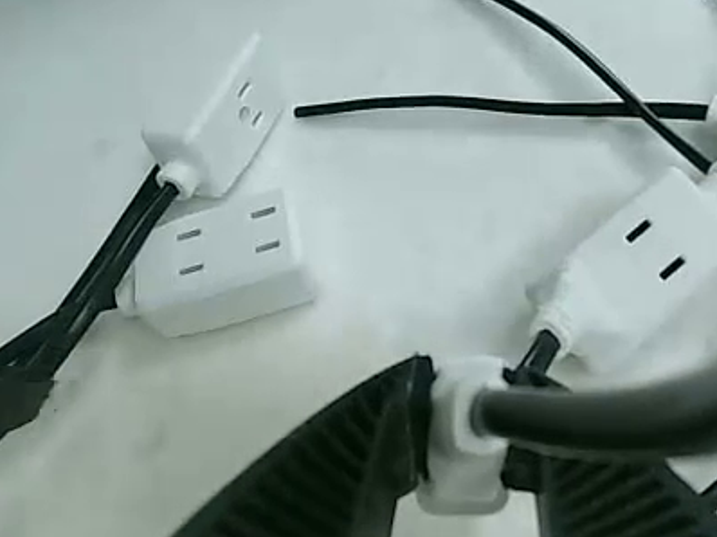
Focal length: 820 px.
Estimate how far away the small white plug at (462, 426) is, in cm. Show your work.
Physical span ≈ 2.4 cm
Opposite edges: (462, 361), (462, 514)
Span in pixels = 514 - 361 = 153 px
Distance from the camera = focal length · physical span / span in pixels = 820 · 2.4 / 153 = 12.9 cm
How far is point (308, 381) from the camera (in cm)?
22.4
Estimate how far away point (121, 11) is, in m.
0.311
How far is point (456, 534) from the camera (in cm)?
19.8
